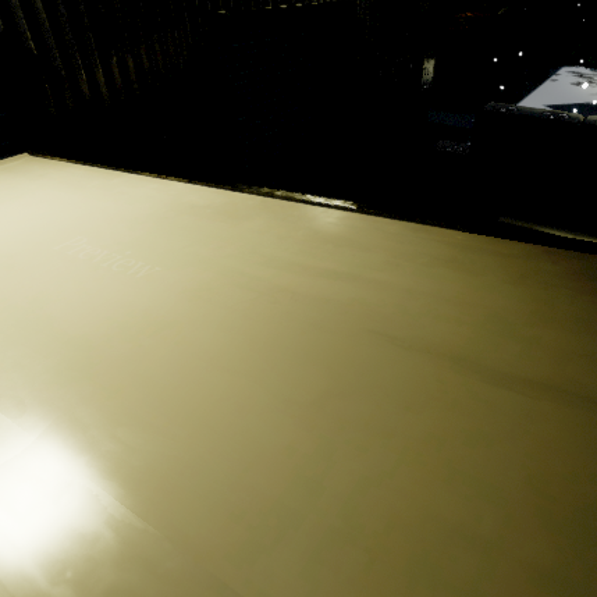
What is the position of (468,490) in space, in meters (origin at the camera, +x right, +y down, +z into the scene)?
(0.34, 0.38, 0.86)

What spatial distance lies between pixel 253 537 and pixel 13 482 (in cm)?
58

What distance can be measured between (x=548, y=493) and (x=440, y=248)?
40.7 inches

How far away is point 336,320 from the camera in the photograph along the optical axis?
1380 millimetres

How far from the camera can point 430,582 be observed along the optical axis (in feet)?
2.41

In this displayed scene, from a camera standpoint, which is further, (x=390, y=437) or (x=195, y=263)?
(x=195, y=263)

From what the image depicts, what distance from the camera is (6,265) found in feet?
6.57

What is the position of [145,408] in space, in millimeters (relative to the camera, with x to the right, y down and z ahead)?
(-384, 281, 1173)

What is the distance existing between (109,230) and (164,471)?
152 centimetres

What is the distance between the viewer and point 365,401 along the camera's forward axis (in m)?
1.09

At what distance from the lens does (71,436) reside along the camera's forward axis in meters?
1.13

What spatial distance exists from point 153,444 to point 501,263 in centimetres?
125

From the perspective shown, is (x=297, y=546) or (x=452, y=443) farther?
(x=452, y=443)

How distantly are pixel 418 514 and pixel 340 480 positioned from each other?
6.6 inches

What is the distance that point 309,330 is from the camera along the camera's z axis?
1.36 meters

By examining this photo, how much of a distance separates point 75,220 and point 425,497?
7.15ft

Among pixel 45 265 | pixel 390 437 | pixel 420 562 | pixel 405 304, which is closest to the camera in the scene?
pixel 420 562

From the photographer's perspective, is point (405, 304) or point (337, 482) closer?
point (337, 482)

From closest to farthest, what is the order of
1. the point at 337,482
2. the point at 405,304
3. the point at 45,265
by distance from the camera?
the point at 337,482 → the point at 405,304 → the point at 45,265

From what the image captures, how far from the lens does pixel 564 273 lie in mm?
1440

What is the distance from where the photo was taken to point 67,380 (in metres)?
1.31

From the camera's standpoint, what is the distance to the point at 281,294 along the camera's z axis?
1547 millimetres

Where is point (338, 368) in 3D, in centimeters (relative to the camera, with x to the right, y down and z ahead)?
(11, 19, 120)
